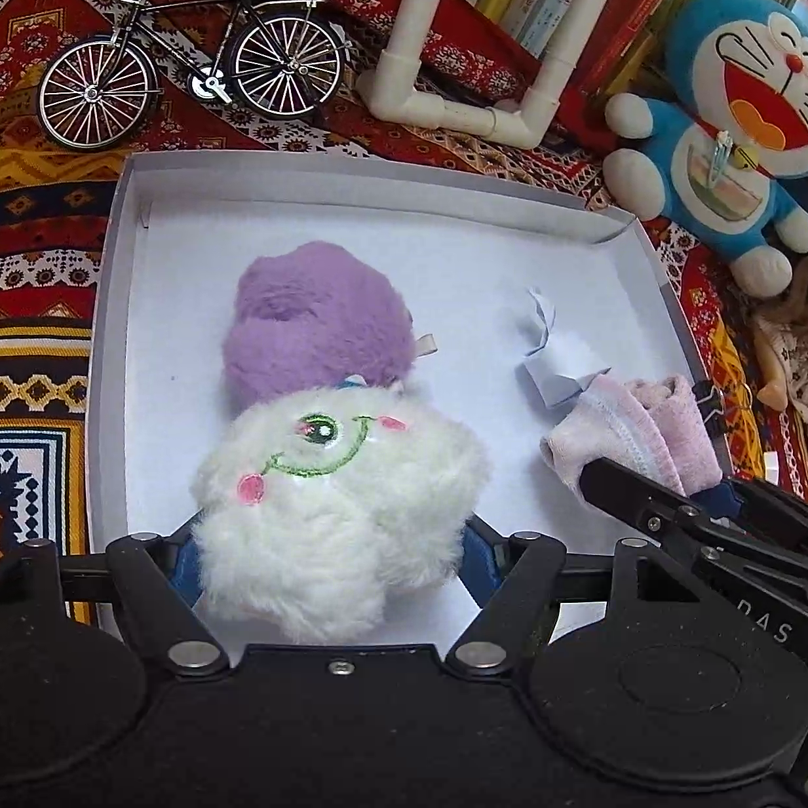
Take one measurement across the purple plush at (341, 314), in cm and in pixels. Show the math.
Actual size ≈ 6.8 cm
Endpoints: (226, 335), (404, 304)
Size in pixels = sqrt((404 - 226)^2 + (335 - 304)^2) = 181 px
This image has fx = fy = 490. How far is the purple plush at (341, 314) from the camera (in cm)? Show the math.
Depth = focal length * actual size / size in pixels = 490 * 6.8 / 181 = 18.4 cm
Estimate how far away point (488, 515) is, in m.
0.193
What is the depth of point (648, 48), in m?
0.257
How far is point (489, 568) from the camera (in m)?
0.109
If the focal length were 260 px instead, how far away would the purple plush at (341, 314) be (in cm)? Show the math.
Depth = focal length * actual size / size in pixels = 260 * 6.8 / 181 = 9.8 cm
